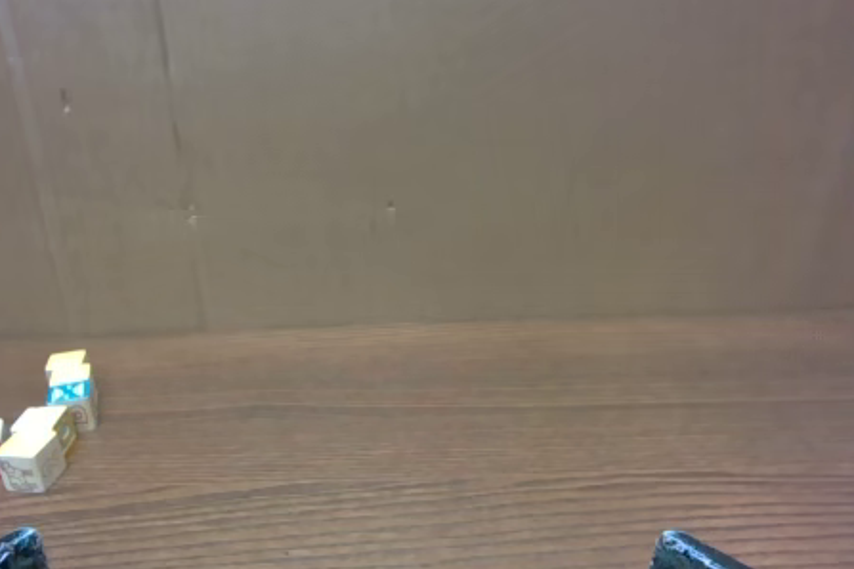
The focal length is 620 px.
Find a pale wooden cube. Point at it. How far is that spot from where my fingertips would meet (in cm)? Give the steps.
Where the fingertips would meet: pixel (342, 564), depth: about 9.5 cm
Pale wooden cube: pixel (71, 384), depth: about 48.6 cm
Ahead = object depth - fingertip depth = 48.6 - 9.5 = 39.1 cm
Right of the fingertips: about -21.4 cm
Down from the fingertips: about 0.3 cm
Straight-line distance = sqrt(ahead^2 + right^2 + down^2) = sqrt(39.1^2 + (-21.4)^2 + 0.3^2) = 44.6 cm
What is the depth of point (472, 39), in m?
0.522
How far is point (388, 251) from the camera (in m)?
0.605
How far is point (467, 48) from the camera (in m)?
0.526
